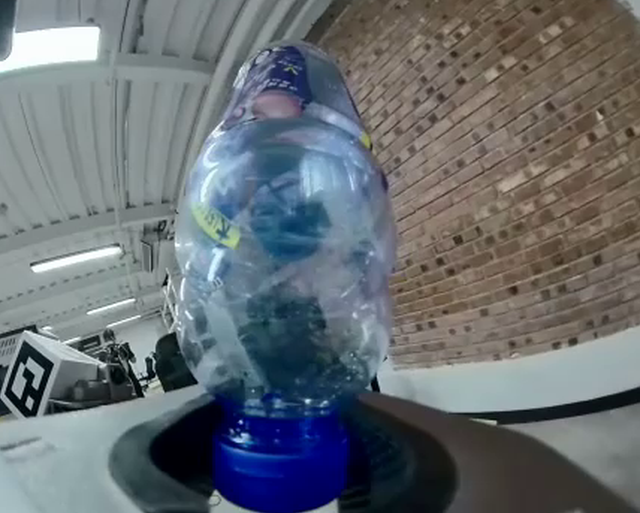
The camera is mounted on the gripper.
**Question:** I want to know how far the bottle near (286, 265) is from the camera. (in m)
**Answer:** 0.065 metres

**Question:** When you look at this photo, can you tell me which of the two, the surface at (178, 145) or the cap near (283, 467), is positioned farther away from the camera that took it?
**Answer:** the surface at (178, 145)

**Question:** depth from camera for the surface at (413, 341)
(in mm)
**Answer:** 1211 millimetres

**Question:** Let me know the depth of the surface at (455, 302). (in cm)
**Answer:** 103.1 centimetres

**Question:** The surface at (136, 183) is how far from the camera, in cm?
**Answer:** 195.1 centimetres

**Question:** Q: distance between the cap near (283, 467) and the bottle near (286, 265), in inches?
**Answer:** 2.5 inches

